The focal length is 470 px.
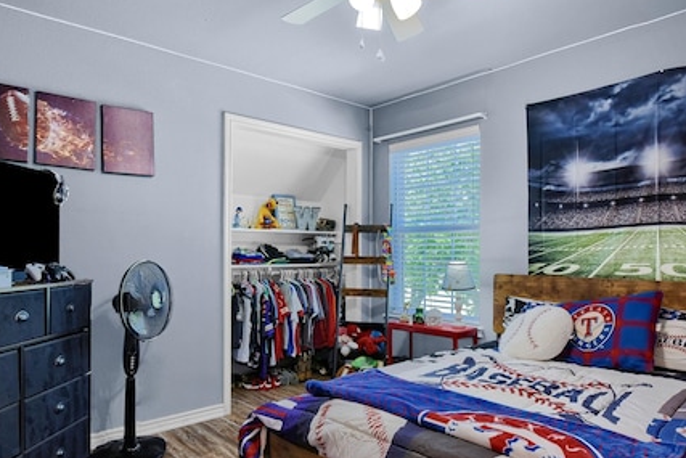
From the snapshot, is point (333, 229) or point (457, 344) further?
point (333, 229)

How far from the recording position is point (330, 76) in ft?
12.3

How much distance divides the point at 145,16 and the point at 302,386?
3117 millimetres

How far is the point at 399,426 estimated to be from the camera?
1.70 metres

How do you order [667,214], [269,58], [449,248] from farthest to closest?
1. [449,248]
2. [269,58]
3. [667,214]

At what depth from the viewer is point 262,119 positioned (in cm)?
374

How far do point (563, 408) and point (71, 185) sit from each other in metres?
2.87

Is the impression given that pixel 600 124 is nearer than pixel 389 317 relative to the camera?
Yes

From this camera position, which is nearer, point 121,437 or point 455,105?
point 121,437

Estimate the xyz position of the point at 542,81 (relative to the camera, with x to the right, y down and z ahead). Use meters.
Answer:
(1.41, -1.04, 3.42)

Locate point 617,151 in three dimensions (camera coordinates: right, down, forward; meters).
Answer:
(1.74, -0.48, 3.04)

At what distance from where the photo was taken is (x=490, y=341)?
338 cm

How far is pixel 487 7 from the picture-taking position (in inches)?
106

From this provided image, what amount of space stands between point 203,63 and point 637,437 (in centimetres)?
332

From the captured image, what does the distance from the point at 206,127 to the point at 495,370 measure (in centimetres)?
253

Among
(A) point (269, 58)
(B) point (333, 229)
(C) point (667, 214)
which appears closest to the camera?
(C) point (667, 214)

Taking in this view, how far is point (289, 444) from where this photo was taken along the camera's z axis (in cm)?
199

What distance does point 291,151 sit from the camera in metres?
4.70

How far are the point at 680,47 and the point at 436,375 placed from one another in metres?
2.39

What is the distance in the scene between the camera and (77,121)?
112 inches

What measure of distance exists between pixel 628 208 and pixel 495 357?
4.19 feet

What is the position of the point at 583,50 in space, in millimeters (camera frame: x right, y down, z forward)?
(1603, -1183, 3223)

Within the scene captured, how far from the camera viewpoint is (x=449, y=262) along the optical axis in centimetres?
395
